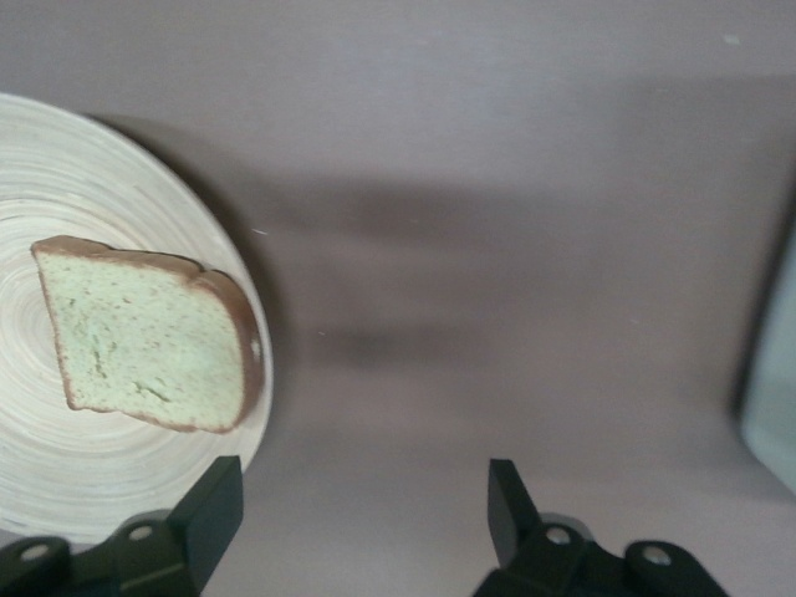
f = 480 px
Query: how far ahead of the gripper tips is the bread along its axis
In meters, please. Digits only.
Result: 0.136
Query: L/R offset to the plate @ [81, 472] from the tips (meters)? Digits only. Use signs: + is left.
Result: +0.224
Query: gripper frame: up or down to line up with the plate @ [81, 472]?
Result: down
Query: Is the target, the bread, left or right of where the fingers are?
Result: left
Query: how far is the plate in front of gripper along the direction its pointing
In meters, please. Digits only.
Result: 0.182
